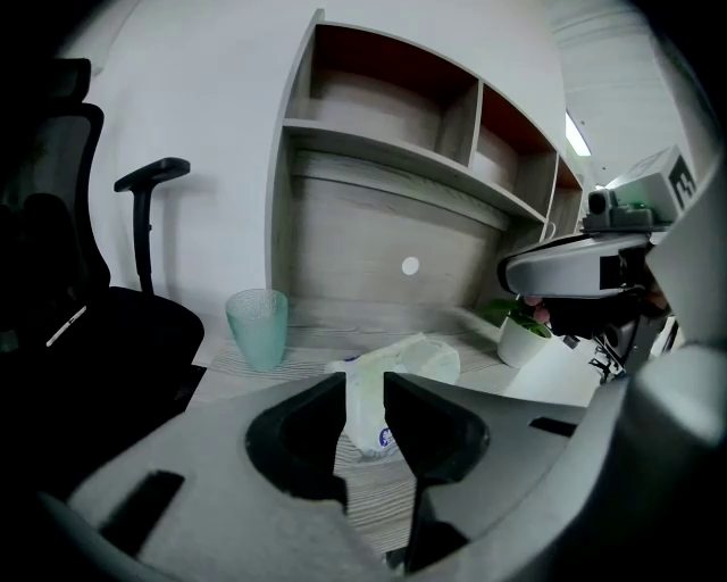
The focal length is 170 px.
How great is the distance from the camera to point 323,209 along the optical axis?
349mm

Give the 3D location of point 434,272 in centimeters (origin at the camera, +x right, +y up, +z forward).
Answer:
(20.2, 5.0, 46.3)

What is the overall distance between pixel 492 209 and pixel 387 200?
0.30 metres

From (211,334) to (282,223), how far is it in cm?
44.5

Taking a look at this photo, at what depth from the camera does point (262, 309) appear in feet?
0.75

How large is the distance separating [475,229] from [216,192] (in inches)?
26.21

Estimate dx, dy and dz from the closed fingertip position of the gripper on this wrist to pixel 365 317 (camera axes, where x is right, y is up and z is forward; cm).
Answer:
(-0.4, -1.1, 27.8)

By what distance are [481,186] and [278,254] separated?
41.1cm

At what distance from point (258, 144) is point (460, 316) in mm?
667

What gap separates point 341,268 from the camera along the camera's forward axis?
0.42m

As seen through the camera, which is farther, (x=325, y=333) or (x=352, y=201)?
(x=352, y=201)

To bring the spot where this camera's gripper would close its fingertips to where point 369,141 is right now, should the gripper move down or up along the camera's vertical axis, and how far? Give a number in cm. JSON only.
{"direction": "up", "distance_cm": 27.4}

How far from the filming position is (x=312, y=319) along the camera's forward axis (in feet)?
1.14

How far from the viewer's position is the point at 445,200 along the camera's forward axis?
0.36 m

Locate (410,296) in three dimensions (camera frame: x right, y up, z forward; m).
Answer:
(0.137, -0.018, 0.483)

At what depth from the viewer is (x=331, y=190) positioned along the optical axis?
0.33m

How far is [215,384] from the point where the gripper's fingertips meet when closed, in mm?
230

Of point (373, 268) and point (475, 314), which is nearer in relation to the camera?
point (373, 268)

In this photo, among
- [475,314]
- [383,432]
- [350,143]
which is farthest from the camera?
[475,314]

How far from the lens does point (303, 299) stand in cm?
41.4

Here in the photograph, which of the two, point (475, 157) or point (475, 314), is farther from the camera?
point (475, 314)

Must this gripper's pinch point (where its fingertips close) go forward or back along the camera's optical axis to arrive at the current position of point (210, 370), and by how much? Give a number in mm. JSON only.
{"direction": "forward", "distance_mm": 76}

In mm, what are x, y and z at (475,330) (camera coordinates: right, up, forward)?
(301, -109, 407)

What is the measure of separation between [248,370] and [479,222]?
2.023 feet

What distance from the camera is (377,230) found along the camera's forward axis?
38.8cm

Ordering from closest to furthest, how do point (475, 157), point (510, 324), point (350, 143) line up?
1. point (350, 143)
2. point (510, 324)
3. point (475, 157)

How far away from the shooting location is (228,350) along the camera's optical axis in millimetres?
228
